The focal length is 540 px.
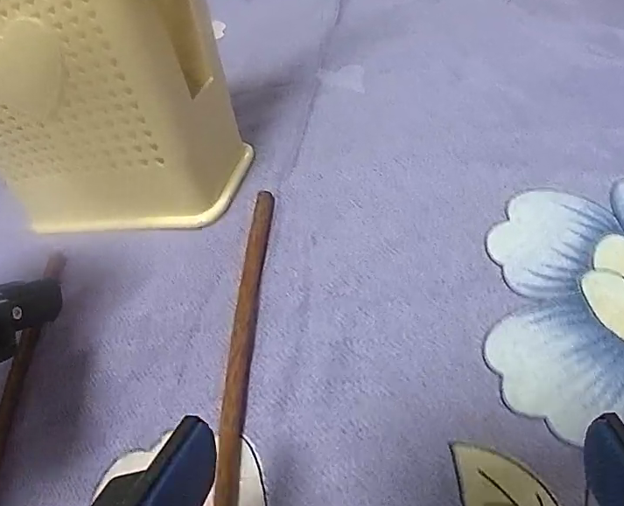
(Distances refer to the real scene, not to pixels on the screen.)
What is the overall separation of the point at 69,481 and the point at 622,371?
191mm

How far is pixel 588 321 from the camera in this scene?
0.527ft

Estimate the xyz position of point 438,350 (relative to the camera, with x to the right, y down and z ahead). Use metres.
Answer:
(0.041, 0.032, 0.169)

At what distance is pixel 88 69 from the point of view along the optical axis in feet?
0.64

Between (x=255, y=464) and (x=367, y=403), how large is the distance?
40 mm

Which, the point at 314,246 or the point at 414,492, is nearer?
the point at 414,492

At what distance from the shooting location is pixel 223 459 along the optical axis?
0.520 ft

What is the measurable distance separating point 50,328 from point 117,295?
0.122 ft

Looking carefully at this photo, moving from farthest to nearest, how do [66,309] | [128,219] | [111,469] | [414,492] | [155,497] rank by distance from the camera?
[128,219], [66,309], [111,469], [414,492], [155,497]

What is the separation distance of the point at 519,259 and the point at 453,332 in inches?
1.58

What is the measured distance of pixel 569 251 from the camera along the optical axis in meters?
0.18

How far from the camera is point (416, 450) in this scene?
14.7 cm

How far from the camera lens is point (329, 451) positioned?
0.505 ft

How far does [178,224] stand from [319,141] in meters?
0.08

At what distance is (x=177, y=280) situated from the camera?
0.735ft

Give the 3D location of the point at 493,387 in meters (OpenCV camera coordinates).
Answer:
(0.055, 0.041, 0.154)

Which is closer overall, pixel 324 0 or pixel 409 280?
pixel 409 280

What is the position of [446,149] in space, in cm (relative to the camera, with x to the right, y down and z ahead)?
(6.2, -4.9, 24.3)

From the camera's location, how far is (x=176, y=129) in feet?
0.71

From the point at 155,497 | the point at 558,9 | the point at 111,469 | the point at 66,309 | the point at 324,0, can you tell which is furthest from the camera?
the point at 324,0

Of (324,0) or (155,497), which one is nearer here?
(155,497)

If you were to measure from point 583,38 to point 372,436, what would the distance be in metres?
0.29

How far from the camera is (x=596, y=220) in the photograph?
190mm
